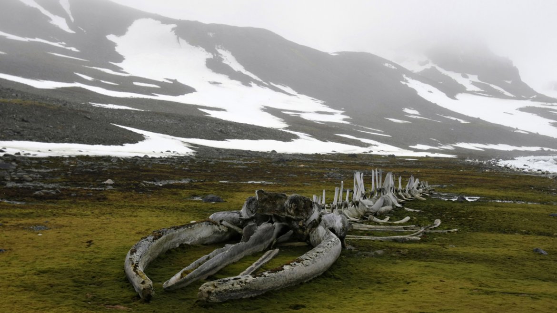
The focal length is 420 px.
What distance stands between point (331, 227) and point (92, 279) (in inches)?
148

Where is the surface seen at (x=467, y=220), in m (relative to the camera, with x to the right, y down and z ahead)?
(5.37, 1.81, 11.98)

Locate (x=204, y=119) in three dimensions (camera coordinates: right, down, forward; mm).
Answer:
(-10683, -5359, 61156)

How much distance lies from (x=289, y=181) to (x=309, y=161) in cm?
1753

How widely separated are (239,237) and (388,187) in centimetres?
778

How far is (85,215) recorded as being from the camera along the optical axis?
31.6 ft

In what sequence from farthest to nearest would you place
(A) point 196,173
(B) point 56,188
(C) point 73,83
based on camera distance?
(C) point 73,83, (A) point 196,173, (B) point 56,188

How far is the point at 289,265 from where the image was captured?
206 inches

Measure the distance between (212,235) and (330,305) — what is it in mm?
2958

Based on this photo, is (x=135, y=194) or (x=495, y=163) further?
(x=495, y=163)

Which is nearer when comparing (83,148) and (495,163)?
(83,148)

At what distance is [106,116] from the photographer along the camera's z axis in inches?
1731

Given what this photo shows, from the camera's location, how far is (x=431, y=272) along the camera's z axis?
6.21 m

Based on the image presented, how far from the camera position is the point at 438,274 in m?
6.11

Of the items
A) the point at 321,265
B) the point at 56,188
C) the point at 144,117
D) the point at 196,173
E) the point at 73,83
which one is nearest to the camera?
the point at 321,265

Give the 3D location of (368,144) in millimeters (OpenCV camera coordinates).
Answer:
(16351, -2114, 76312)

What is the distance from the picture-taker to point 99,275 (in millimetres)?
5332

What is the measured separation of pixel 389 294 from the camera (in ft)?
16.9

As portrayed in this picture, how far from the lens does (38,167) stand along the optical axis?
17656mm

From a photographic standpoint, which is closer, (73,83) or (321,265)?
(321,265)

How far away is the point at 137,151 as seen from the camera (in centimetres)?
3067

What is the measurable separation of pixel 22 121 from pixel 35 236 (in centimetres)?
2611

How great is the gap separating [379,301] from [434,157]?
64.3 meters
